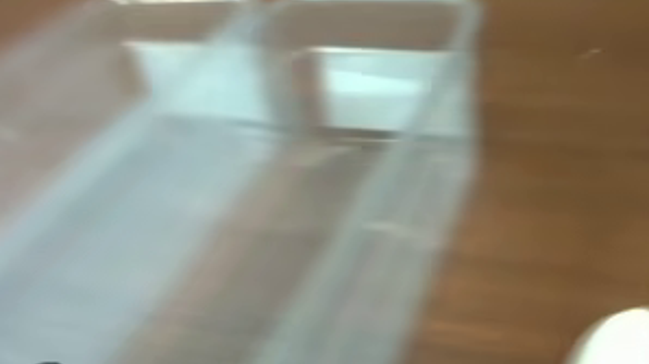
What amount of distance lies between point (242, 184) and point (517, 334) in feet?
0.66

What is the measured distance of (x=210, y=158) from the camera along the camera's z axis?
47.8 centimetres

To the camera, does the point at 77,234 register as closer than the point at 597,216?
No

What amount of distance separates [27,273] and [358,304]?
0.643ft

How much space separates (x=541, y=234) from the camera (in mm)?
356

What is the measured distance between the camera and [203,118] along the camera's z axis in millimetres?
428

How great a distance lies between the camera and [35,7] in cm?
79.9

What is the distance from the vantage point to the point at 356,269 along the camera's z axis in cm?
36.2

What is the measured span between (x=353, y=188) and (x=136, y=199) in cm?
13.7

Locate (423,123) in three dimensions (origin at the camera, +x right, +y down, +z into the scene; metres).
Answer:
(0.044, -0.026, 0.306)

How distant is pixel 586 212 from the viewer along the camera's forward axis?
0.36 m

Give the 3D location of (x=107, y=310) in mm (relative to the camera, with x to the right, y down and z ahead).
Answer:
(-107, 65, 381)

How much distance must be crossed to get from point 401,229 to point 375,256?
22mm

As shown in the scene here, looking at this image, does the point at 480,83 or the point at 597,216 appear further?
the point at 480,83

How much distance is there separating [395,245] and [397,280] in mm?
23

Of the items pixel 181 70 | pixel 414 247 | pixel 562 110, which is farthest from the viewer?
pixel 562 110

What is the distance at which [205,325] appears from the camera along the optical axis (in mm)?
356

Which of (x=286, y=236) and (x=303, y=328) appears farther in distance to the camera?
(x=286, y=236)

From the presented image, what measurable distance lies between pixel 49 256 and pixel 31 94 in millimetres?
100

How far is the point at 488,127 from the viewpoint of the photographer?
0.44 m

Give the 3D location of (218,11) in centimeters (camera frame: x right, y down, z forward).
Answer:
(-6.3, -10.5, 44.6)

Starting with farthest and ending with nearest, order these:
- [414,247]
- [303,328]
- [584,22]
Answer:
[584,22], [414,247], [303,328]

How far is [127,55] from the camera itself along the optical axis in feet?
1.62
